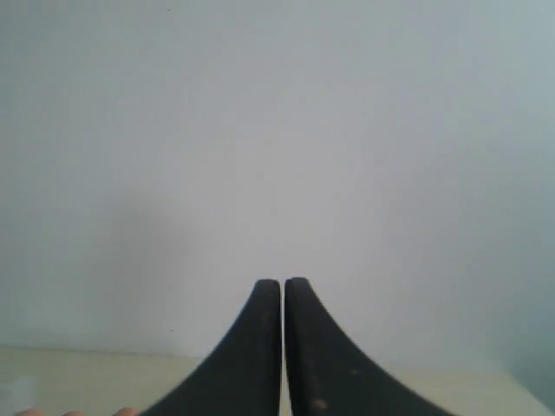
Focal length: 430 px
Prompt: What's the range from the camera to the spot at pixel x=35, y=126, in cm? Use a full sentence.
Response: Along the camera's viewing axis, the spot at pixel x=35, y=126 is 60.3 centimeters out.

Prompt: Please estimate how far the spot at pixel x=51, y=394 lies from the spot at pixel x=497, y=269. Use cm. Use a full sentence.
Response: Between the spot at pixel x=51, y=394 and the spot at pixel x=497, y=269, the distance is 65.5 centimeters.

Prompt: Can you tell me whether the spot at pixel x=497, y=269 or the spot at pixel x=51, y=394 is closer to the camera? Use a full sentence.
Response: From the camera's viewpoint, the closer of the spot at pixel x=497, y=269 and the spot at pixel x=51, y=394 is the spot at pixel x=51, y=394.

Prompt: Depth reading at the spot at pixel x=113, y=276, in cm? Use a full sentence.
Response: From where the picture was taken, the spot at pixel x=113, y=276 is about 65.1 centimeters away.

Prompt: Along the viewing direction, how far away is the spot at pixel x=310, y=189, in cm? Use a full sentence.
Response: From the look of it, the spot at pixel x=310, y=189 is 63.0 centimeters from the camera.

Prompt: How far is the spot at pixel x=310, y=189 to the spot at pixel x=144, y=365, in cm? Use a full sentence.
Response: The 3D distance between the spot at pixel x=310, y=189 and the spot at pixel x=144, y=365 comes to 36.4 centimeters.

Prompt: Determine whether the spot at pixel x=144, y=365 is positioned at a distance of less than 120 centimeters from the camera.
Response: yes

